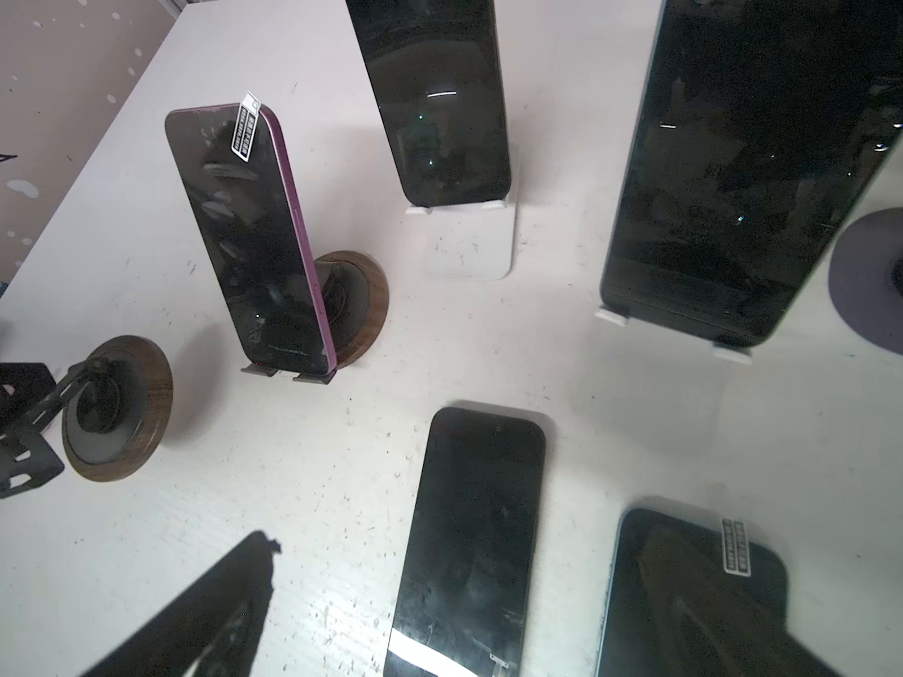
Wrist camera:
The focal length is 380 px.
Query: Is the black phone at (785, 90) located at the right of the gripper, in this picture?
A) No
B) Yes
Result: B
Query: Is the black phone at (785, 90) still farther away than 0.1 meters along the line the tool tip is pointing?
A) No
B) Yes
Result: A
